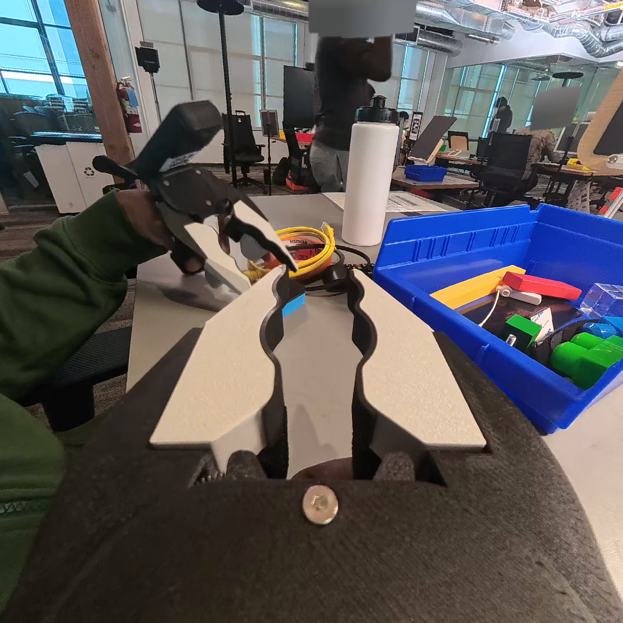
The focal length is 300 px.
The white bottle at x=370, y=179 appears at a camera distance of 45.8 cm.
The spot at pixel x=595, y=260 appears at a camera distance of 36.7 cm.
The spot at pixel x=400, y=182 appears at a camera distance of 240.6 cm.
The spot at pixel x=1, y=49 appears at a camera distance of 362.9 cm.
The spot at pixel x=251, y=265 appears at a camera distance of 39.6 cm.
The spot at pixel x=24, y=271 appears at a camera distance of 31.0 cm.
